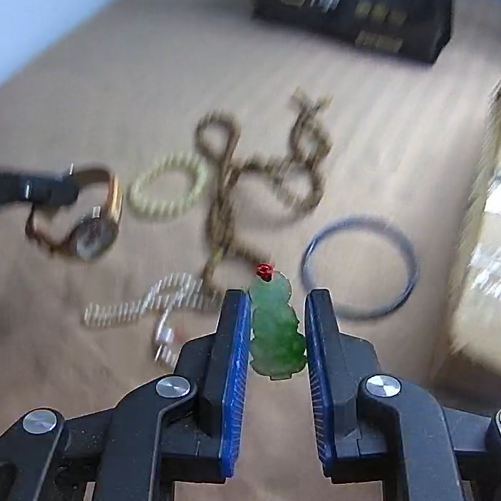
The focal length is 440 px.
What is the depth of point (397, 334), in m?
0.235
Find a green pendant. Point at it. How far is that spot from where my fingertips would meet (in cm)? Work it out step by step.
Where the fingertips would meet: pixel (280, 310), depth ≈ 12.9 cm
Green pendant: pixel (276, 347), depth ≈ 11.5 cm
Forward = object depth − fingertip depth = 11.5 − 12.9 = -1.4 cm
Right of the fingertips ≈ -0.1 cm
Down from the fingertips ≈ 0.7 cm
Total distance = √(forward² + right² + down²) = √((-1.4)² + (-0.1)² + 0.7²) = 1.6 cm
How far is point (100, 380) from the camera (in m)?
0.236
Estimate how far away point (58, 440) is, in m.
0.061
